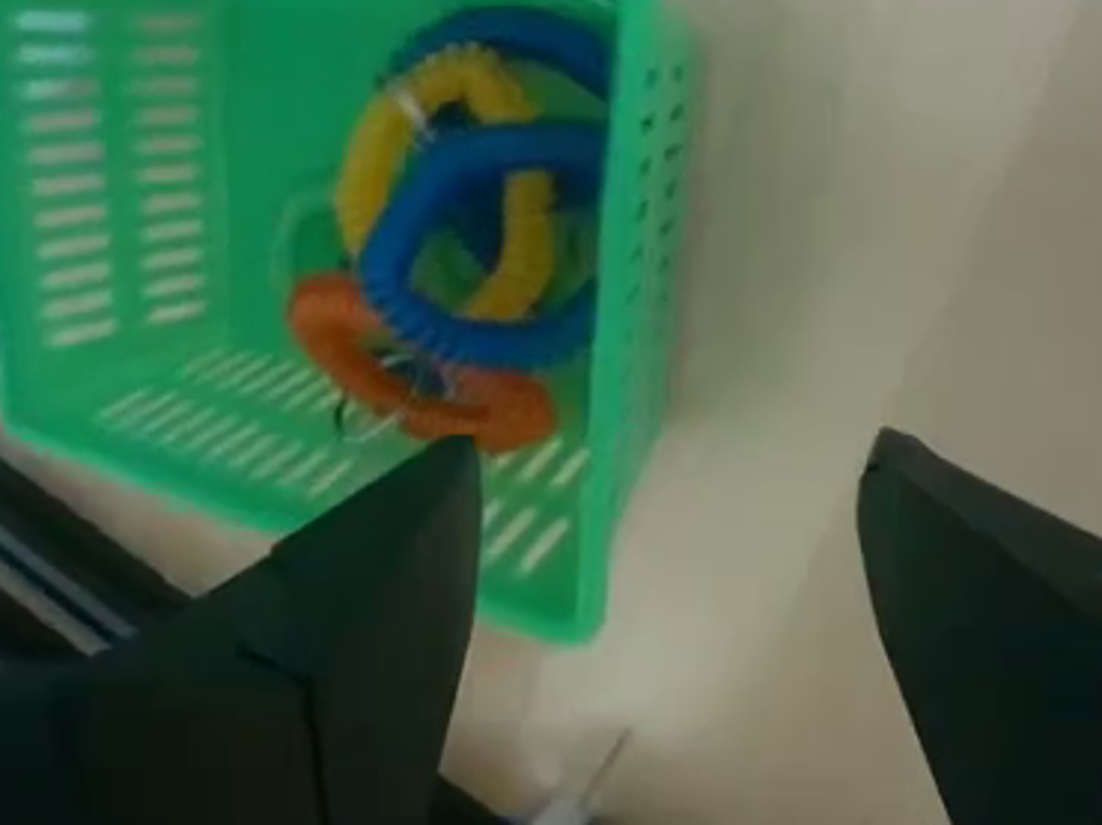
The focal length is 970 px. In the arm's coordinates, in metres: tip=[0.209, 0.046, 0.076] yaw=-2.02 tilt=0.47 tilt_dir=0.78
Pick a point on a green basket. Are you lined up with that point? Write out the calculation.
Green basket: pixel (174, 34)
Going straight down, the gripper lands at: (827, 330)
Offset right in the image ≈ -0.151 m
Offset up in the image ≈ 0.060 m
Image right, in the arm's axes = (cos(yaw), sin(yaw)) = (cos(-2.02), sin(-2.02)) = (-0.434, -0.901)
Image up, in the arm's axes = (-sin(yaw), cos(yaw)) = (0.901, -0.434)
Move = offset right × image right + offset up × image up = -0.151 × (-0.434, -0.901) + 0.060 × (0.901, -0.434) = (0.120, 0.110) m
Goal = tip + move = (0.209, 0.046) + (0.120, 0.110) = (0.329, 0.156) m
Distance to move = √(0.120² + 0.110²) = 0.163 m
Lined up (within 0.02 m)? 0.163 ≥ 0.02, so no
